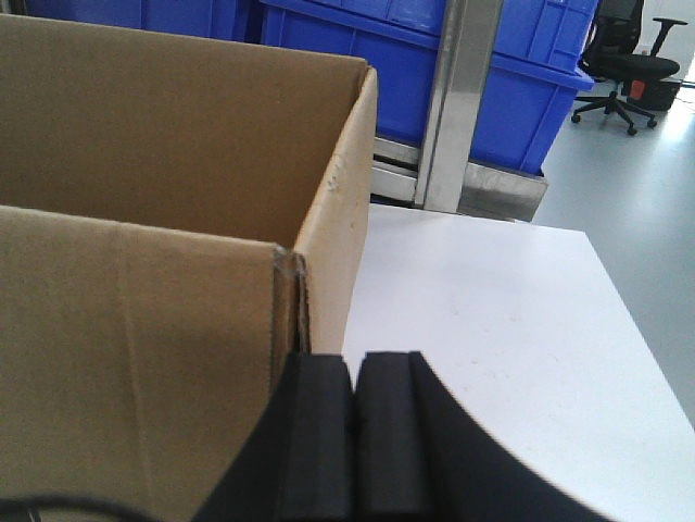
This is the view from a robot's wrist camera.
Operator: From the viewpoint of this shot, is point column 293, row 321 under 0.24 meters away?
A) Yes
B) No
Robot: A)
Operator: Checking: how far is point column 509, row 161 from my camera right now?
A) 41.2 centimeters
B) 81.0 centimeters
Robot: B)
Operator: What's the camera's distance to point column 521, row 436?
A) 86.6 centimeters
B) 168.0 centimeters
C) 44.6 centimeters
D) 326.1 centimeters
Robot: C)
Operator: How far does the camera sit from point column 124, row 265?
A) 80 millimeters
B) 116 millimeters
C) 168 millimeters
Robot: C)
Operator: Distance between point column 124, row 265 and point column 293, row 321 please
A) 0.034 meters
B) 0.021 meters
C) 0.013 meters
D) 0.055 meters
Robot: D)
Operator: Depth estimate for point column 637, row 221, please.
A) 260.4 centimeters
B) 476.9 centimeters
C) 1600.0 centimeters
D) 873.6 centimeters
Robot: A)
